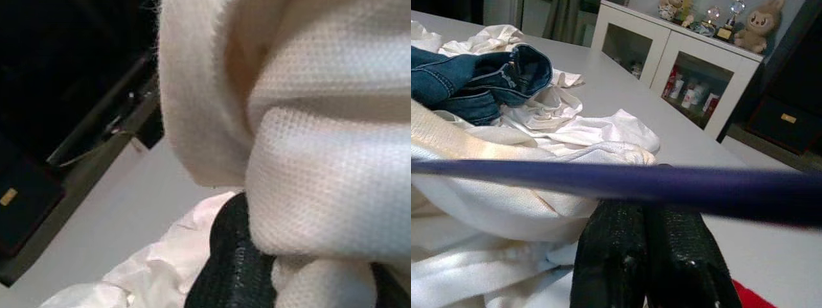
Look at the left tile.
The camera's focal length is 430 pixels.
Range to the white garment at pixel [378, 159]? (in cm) 5.2 centimeters
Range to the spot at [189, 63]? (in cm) 6.3 centimeters
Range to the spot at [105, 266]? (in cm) 51.6 centimeters
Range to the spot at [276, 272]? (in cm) 6.2 centimeters
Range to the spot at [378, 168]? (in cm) 5.2 centimeters
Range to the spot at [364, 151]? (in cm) 5.3 centimeters
